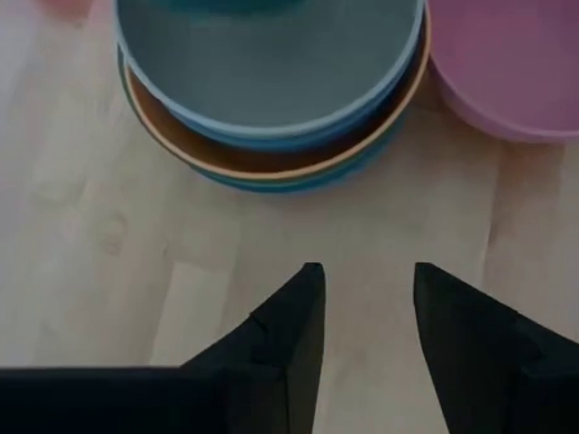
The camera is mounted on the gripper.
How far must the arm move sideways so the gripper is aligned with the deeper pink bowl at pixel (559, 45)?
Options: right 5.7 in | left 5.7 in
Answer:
right 5.7 in
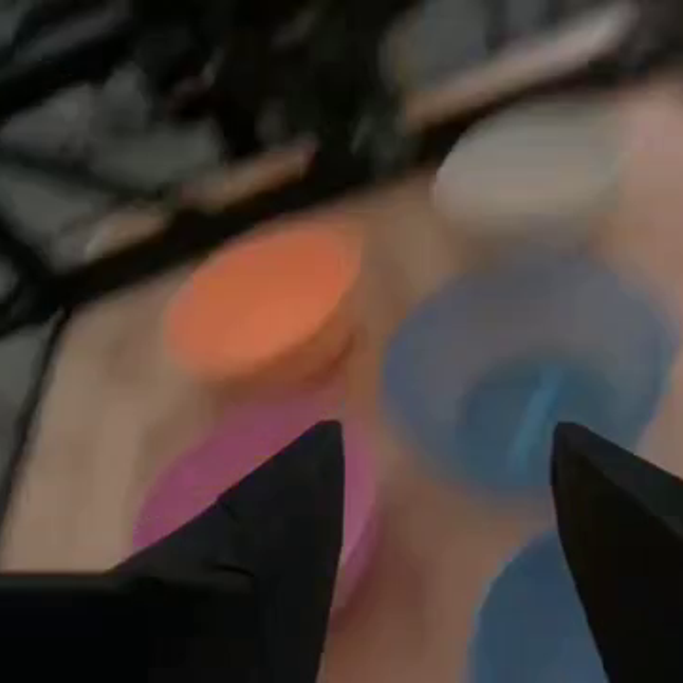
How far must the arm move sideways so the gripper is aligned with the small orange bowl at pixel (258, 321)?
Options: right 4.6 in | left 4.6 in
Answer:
left 4.6 in
